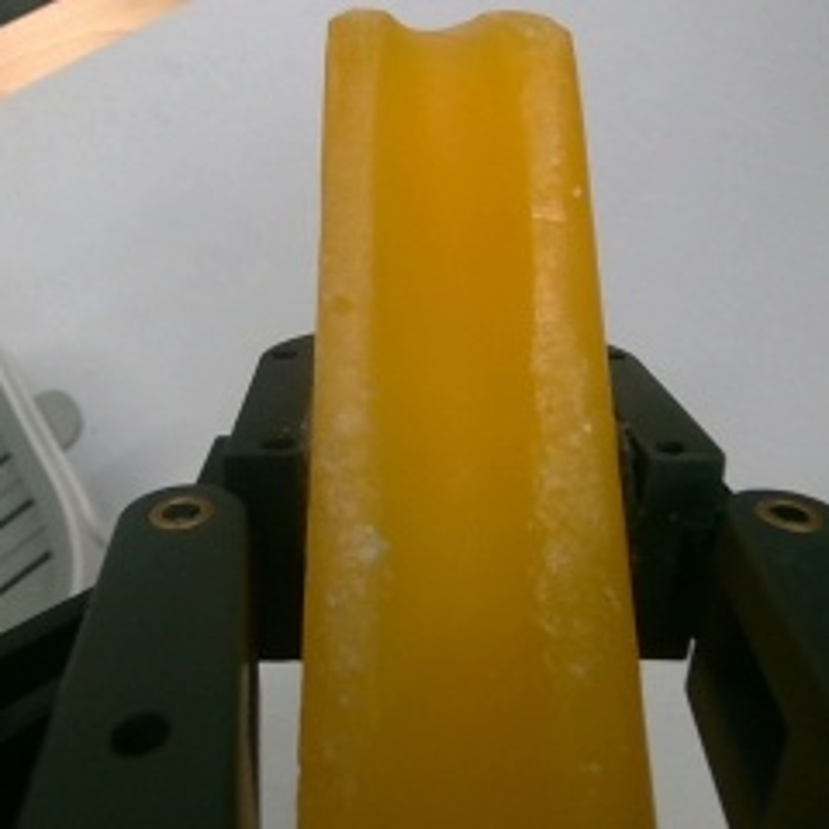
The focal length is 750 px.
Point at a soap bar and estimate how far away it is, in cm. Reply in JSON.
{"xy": [471, 692], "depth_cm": 6.9}
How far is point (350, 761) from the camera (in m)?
0.067
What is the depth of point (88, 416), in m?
0.267
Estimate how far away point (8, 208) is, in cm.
29.5
